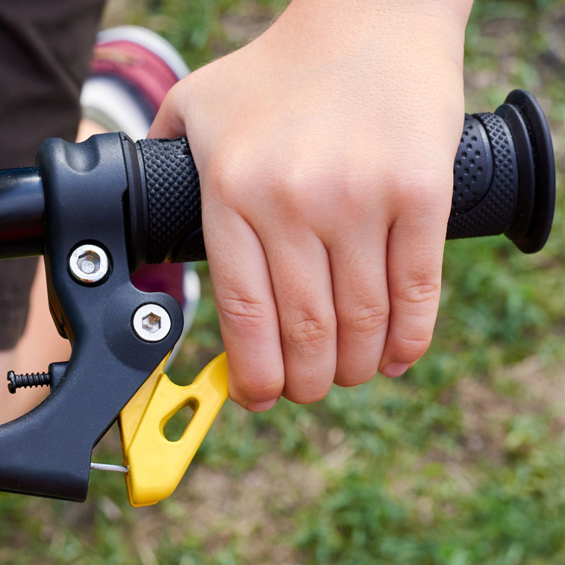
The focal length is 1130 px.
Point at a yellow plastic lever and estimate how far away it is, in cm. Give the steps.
Position in the image: (149, 426)
Edges: (129, 501), (224, 353)
Apparent span = √((224 − 129)² + (501 − 353)²) = 176 px
Physical span ≈ 4.5 cm
Depth = focal length × physical span / apparent span = 1130 × 4.5 / 176 = 28.9 cm
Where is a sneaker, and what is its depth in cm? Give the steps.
Position in the image: (132, 112)
Edges: (122, 26), (170, 361)
Apparent span = √((170 − 122)² + (361 − 26)²) = 338 px
Physical span ≈ 19.0 cm
Depth = focal length × physical span / apparent span = 1130 × 19.0 / 338 = 63.5 cm
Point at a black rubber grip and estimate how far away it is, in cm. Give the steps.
Position in the image: (473, 206)
Edges: (148, 203), (551, 172)
Apparent span = √((551 − 148)² + (203 − 172)²) = 404 px
Physical span ≈ 10.8 cm
Depth = focal length × physical span / apparent span = 1130 × 10.8 / 404 = 30.2 cm
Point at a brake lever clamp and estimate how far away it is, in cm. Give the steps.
Position in the image: (83, 322)
Edges: (48, 495), (118, 134)
Apparent span = √((118 − 48)² + (495 − 134)²) = 368 px
Physical span ≈ 9.2 cm
Depth = focal length × physical span / apparent span = 1130 × 9.2 / 368 = 28.2 cm
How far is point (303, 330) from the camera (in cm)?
30.5
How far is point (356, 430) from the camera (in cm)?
60.8
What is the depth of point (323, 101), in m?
0.30
